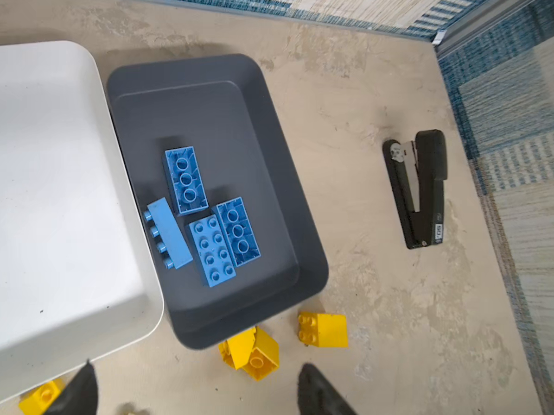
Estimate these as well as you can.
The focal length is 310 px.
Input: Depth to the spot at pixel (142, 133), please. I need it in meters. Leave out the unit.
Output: 0.316
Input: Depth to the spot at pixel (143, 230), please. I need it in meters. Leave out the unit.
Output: 0.260
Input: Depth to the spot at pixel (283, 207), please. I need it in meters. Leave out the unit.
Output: 0.393
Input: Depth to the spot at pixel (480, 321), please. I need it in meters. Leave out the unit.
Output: 0.558
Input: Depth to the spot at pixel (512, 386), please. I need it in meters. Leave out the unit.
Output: 0.566
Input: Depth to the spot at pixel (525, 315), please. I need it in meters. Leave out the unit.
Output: 0.642
